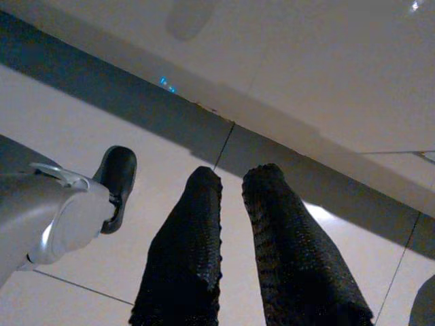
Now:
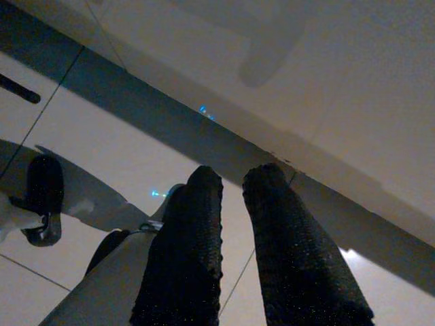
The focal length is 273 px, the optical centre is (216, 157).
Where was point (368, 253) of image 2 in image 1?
[304, 195]
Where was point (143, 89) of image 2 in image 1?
[62, 49]
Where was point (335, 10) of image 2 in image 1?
out of view
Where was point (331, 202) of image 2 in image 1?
[265, 149]
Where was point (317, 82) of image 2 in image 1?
out of view
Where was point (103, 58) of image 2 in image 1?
[12, 15]
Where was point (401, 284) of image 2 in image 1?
[336, 221]
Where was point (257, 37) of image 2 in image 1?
out of view
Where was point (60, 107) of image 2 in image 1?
out of view
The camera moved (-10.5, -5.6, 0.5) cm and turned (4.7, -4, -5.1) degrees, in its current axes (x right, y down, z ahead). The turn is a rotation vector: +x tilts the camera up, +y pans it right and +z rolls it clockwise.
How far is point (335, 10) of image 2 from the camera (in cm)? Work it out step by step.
Match in image 1: out of view, so can't triangulate
Depth by eye ~ 16.1 cm
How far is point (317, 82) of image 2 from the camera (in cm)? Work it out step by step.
Match in image 1: out of view, so can't triangulate
Depth by eye ~ 23.9 cm
